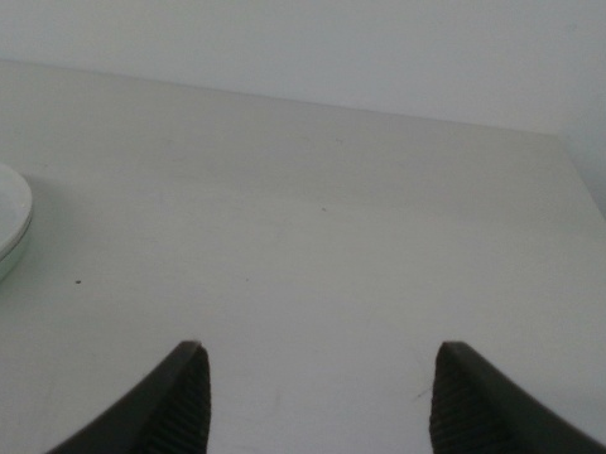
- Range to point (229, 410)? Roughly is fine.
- roughly 28 cm
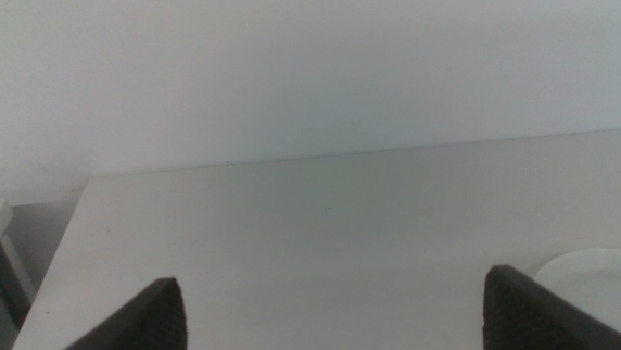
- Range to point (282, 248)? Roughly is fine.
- roughly 52 cm
